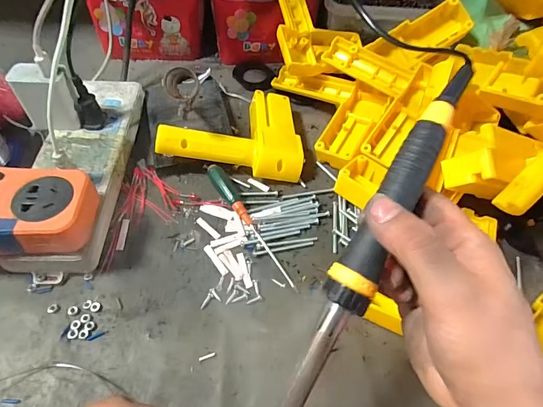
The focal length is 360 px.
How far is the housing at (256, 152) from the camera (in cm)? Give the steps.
Opposite edges: (157, 127), (304, 156)
Physical size: about 16.1 cm
Apparent size = sqrt((304 - 157)^2 + (156 - 127)^2) = 150 px
Distance from the camera = focal length * physical size / apparent size = 360 * 16.1 / 150 = 38.6 cm
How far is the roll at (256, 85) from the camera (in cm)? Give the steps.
Opposite edges: (232, 75), (275, 75)
Physical size: about 5.8 cm
Apparent size = 275 - 232 = 43 px
Distance from the camera = focal length * physical size / apparent size = 360 * 5.8 / 43 = 48.6 cm
